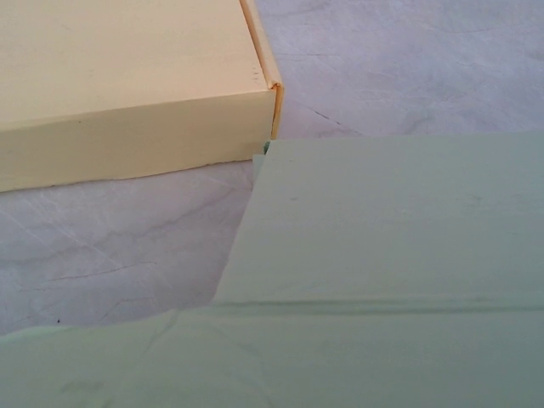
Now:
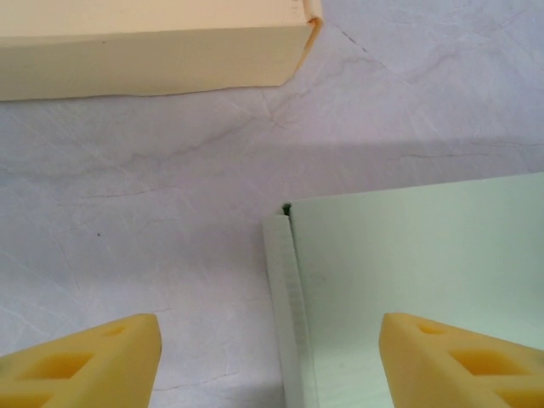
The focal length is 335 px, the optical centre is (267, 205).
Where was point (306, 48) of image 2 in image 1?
[274, 115]
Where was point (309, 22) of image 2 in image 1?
[271, 89]
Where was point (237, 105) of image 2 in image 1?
[216, 179]
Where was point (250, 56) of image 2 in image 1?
[221, 127]
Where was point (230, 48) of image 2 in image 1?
[200, 119]
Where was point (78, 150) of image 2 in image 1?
[53, 232]
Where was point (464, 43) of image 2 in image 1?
[435, 109]
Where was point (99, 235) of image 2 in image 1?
[59, 321]
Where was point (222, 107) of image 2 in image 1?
[201, 182]
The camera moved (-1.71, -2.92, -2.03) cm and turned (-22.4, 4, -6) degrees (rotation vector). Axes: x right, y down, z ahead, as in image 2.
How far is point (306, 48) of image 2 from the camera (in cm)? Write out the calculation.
In image 1: (274, 115)
Lens distortion: small
With the camera's turn undone = (274, 115) rotated by (22.4, -4, 6) degrees = (269, -51)
Disparity in y = -51 − 48 = -99 px
Pixels from centre = -51 − 205 = -256 px
Depth = (focal length × move down − pixels from centre × move ahead) ÷ disparity = (335 × (-2.92) − (-256) × (-2.03)) ÷ (-99) = (-978.2 − 519.68) ÷ (-99) = -1497.88 ÷ (-99) = 15.1 cm
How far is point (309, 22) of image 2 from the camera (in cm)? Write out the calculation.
In image 1: (271, 89)
Lens distortion: small
With the camera's turn undone = (271, 89) rotated by (22.4, -4, 6) degrees = (269, -91)
Disparity in y = -91 − 22 = -113 px
Pixels from centre = -91 − 205 = -296 px
Depth = (focal length × move down − pixels from centre × move ahead) ÷ disparity = (335 × (-2.92) − (-296) × (-2.03)) ÷ (-113) = (-978.2 − 600.88) ÷ (-113) = -1579.08 ÷ (-113) = 14.0 cm
